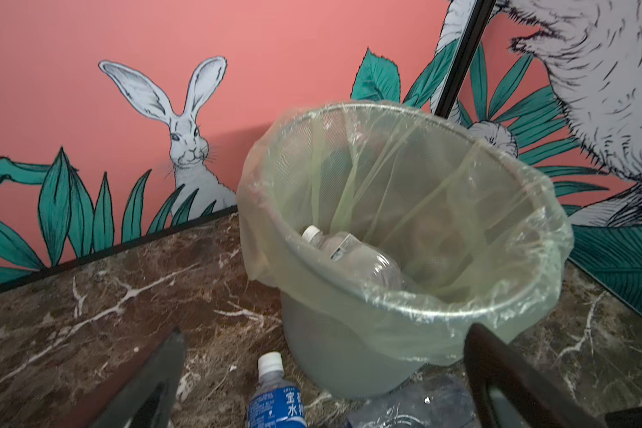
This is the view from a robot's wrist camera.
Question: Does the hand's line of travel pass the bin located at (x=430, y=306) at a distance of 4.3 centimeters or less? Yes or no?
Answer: no

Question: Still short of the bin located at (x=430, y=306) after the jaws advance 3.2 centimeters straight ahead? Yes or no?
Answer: yes

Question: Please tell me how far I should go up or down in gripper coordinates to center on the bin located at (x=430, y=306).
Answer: down 6.1 centimeters

